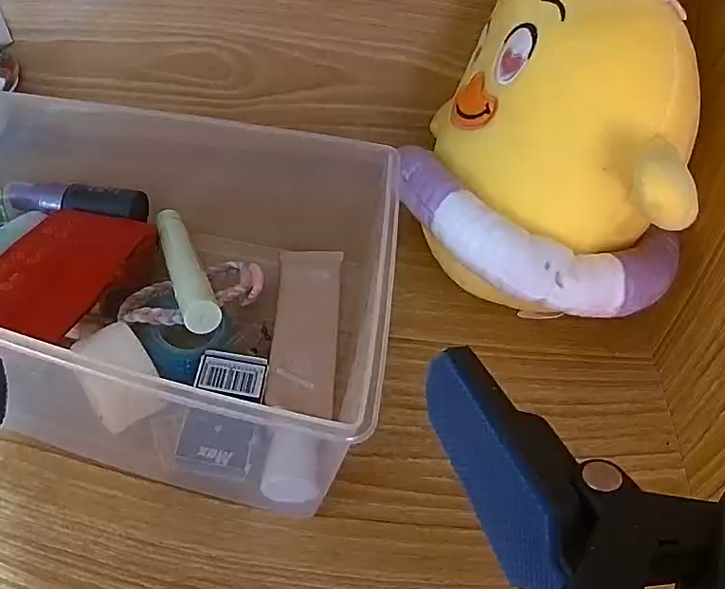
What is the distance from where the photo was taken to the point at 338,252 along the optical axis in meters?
0.32

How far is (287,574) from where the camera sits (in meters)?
0.20

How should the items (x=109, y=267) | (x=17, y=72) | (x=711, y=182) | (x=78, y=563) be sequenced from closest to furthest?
(x=78, y=563), (x=109, y=267), (x=711, y=182), (x=17, y=72)

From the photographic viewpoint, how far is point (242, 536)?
20.5 centimetres

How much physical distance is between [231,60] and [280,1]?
52 millimetres

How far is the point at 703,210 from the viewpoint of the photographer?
268 millimetres

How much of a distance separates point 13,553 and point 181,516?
66 mm

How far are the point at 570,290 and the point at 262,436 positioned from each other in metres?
0.13

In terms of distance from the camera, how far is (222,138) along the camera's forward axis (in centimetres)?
27.5

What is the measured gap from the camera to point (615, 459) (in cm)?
25.5

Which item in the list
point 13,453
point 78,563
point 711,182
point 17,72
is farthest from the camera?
point 17,72

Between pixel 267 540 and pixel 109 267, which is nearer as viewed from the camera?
pixel 267 540

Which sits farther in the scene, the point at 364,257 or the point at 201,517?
the point at 364,257

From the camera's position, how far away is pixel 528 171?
0.24m

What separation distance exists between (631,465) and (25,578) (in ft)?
0.85

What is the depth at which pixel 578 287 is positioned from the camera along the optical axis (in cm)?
22.5

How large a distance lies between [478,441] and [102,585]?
157 mm

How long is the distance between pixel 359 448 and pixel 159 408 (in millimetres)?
102

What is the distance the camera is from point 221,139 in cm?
27.5

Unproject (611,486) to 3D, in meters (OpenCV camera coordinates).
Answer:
(0.039, 0.030, 0.080)

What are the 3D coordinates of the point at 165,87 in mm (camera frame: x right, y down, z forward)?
(-131, -140, 361)

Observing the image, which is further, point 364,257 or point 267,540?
point 364,257

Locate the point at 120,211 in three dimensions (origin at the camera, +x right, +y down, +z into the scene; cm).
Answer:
(-12.4, -4.2, 28.2)
